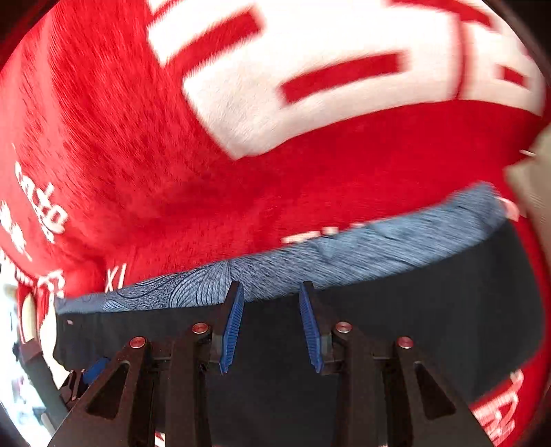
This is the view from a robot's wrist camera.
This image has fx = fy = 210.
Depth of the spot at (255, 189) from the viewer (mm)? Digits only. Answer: 175
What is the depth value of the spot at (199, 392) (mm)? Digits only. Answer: 51
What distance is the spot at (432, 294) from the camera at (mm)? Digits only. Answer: 122
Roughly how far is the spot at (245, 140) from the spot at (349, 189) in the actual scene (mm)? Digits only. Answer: 93
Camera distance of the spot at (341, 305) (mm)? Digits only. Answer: 146
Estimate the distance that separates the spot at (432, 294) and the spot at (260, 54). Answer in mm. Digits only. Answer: 190
